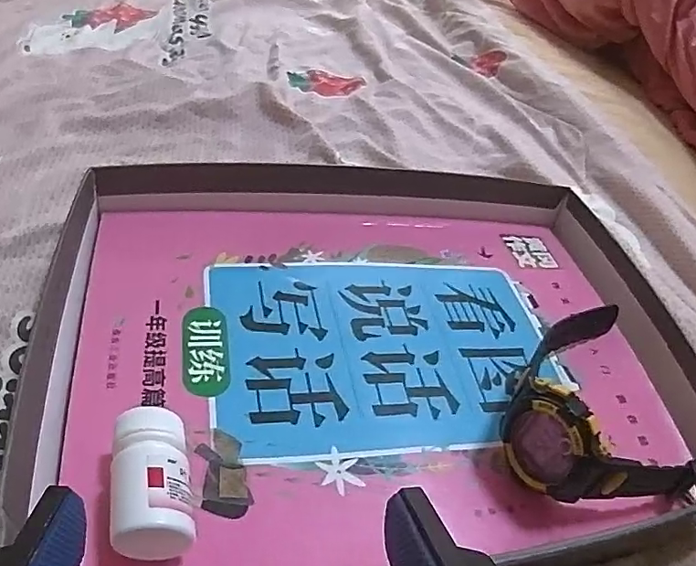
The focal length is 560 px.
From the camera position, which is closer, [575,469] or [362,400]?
[575,469]

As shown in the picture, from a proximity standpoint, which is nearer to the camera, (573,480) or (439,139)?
(573,480)

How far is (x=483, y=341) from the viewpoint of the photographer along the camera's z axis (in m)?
0.272

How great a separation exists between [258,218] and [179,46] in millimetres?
298

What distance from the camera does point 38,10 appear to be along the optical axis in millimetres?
554

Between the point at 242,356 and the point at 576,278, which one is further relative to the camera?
the point at 576,278

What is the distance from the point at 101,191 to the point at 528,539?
0.887 feet

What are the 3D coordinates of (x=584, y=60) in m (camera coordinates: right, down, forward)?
(0.418, -0.384, 0.861)

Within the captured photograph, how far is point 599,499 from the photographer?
7.90 inches

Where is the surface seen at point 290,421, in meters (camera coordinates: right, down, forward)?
(-0.022, 0.054, 0.215)

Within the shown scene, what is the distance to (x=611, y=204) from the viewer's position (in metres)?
0.457

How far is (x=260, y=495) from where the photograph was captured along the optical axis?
18.8 centimetres

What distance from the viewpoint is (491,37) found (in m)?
0.643

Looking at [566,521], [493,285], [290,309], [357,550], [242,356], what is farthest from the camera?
[493,285]

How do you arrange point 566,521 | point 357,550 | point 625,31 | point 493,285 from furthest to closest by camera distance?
point 625,31 > point 493,285 > point 566,521 > point 357,550

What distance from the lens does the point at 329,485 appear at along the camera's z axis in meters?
0.196

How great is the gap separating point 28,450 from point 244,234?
16.9 centimetres

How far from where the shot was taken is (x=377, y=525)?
0.188 metres

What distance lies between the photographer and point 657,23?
2.336 ft

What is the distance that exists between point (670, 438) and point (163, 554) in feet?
0.787

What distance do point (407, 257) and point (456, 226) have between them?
0.054 m

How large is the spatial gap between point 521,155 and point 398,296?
8.81 inches

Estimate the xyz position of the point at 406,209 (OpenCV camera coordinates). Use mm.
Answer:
(36, -44, 341)
